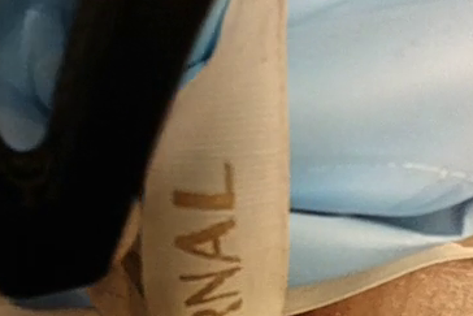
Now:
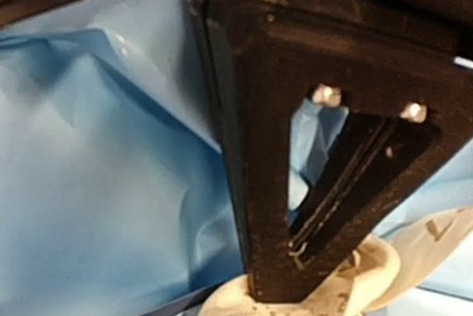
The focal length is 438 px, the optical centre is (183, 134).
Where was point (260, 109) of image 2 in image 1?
moved
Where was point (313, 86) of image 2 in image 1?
moved
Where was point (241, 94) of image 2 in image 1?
moved
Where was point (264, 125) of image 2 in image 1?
moved
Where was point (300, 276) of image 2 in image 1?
moved
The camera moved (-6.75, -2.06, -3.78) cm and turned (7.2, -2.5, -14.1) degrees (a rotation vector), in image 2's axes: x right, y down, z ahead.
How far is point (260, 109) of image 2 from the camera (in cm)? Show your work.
Same point in image 1: it moved, so can't triangulate
Estimated depth: about 7.2 cm
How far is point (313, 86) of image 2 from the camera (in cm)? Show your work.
Same point in image 1: it moved, so can't triangulate
Estimated depth: about 7.1 cm
